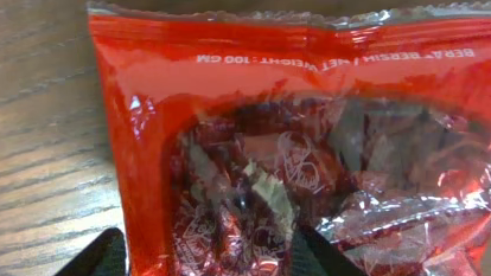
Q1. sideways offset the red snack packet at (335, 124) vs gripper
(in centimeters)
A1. The sideways correction needed to align the end effector with the red snack packet at (335, 124) is 3 centimeters to the right.

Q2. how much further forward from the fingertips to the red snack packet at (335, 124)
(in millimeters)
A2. For the fingertips to be even with the red snack packet at (335, 124), the arm must advance 13 millimeters.

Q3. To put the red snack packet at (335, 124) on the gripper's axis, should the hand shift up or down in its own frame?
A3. In the gripper frame, the vertical direction toward the red snack packet at (335, 124) is up.

